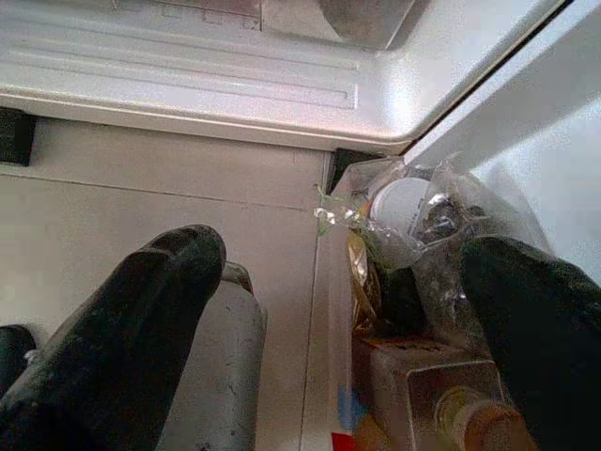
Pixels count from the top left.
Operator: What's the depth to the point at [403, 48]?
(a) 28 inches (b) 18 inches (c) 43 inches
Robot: b
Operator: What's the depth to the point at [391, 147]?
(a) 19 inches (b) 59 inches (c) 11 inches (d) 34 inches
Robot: a
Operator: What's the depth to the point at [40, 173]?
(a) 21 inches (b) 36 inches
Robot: a
